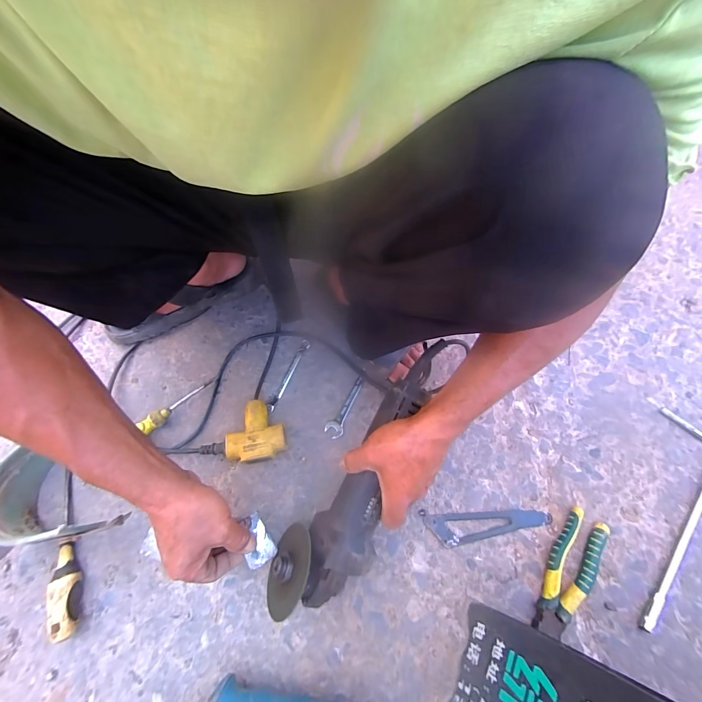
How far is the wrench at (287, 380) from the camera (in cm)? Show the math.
Opposite edges: (308, 341), (268, 411)
Actual span across the view ~ 13.5 cm
Span in the image = sqrt((308 - 268)**2 + (411 - 341)**2) = 81 px
Focal length ~ 320 px
Distance from the camera = focal length * actual span / span in the image = 320 * 13.5 / 81 = 53.3 cm
